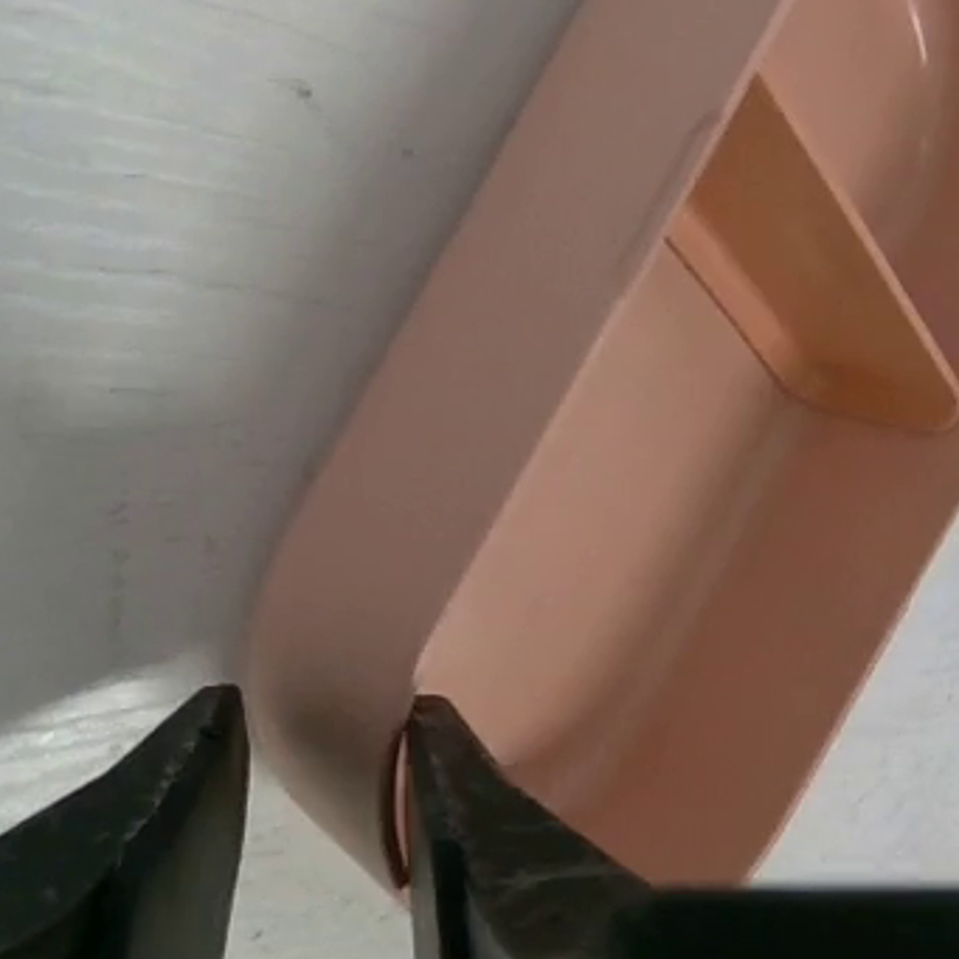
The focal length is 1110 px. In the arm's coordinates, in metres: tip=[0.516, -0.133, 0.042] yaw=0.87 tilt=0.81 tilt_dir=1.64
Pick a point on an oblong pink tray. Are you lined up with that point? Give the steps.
Oblong pink tray: pixel (606, 558)
Where the gripper would land if it went straight down: (318, 719)
Gap right in the picture ≈ 0.073 m
Gap up in the picture ≈ 0.004 m
Picture right, in the arm's axes = (cos(yaw), sin(yaw)) = (cos(0.87), sin(0.87)) = (0.645, 0.764)
Picture up, in the arm's axes = (-sin(yaw), cos(yaw)) = (-0.764, 0.645)
Move = gap right × picture right + gap up × picture up = 0.073 × (0.645, 0.764) + 0.004 × (-0.764, 0.645) = (0.044, 0.058) m
Target = tip + move = (0.516, -0.133) + (0.044, 0.058) = (0.560, -0.075) m
Distance to move = √(0.044² + 0.058²) = 0.073 m
Lined up (within 0.02 m)? 0.073 ≥ 0.02, so no
